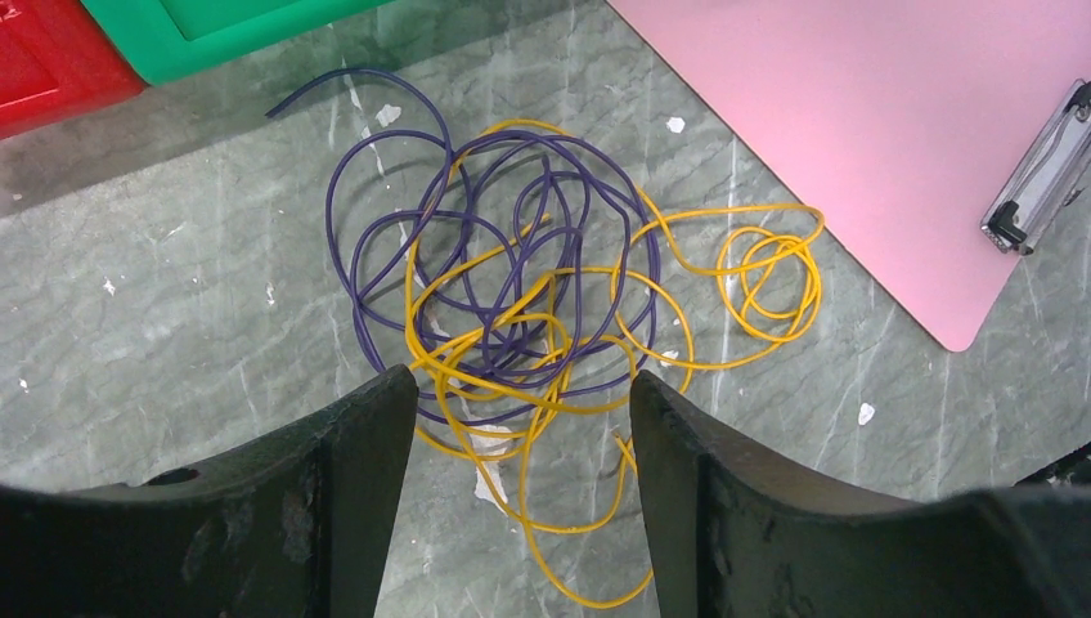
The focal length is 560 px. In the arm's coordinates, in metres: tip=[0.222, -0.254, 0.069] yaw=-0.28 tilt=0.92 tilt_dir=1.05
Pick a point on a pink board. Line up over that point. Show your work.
Pink board: pixel (888, 99)
Spot straight below the gripper: (481, 358)
Offset right in the image ≈ 0.185 m
Offset up in the image ≈ 0.114 m
Image right, in the arm's axes = (cos(yaw), sin(yaw)) = (cos(-0.28), sin(-0.28)) = (0.961, -0.276)
Image up, in the arm's axes = (-sin(yaw), cos(yaw)) = (0.276, 0.961)
Move = offset right × image right + offset up × image up = 0.185 × (0.961, -0.276) + 0.114 × (0.276, 0.961) = (0.209, 0.058) m
Target = tip + move = (0.222, -0.254) + (0.209, 0.058) = (0.431, -0.196) m
Length of the move = √(0.209² + 0.058²) = 0.217 m
Lined up already (within 0.02 m)? 0.217 ≥ 0.02, so no
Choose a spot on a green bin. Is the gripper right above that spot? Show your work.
Green bin: pixel (175, 37)
Spot straight below the gripper: (481, 358)
Offset right in the image ≈ -0.089 m
Offset up in the image ≈ 0.088 m
Image right, in the arm's axes = (cos(yaw), sin(yaw)) = (cos(-0.28), sin(-0.28)) = (0.961, -0.276)
Image up, in the arm's axes = (-sin(yaw), cos(yaw)) = (0.276, 0.961)
Move = offset right × image right + offset up × image up = -0.089 × (0.961, -0.276) + 0.088 × (0.276, 0.961) = (-0.061, 0.109) m
Target = tip + move = (0.222, -0.254) + (-0.061, 0.109) = (0.161, -0.145) m
Length of the move = √((-0.061)² + 0.109²) = 0.125 m
Lined up (within 0.02 m)? 0.125 ≥ 0.02, so no
